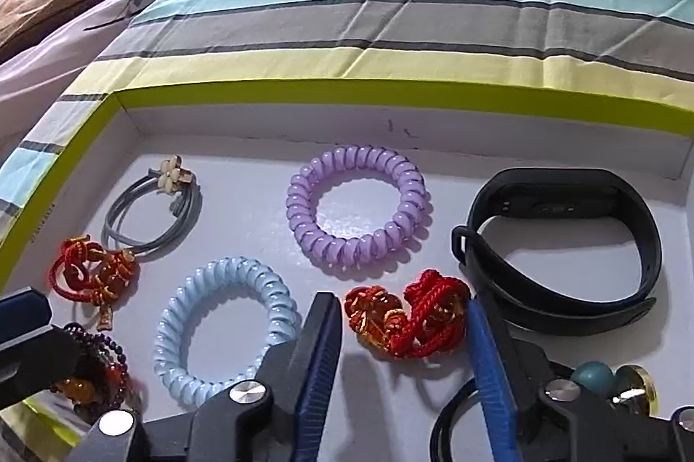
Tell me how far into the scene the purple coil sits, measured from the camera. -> 147 millimeters
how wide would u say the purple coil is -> 50 millimeters
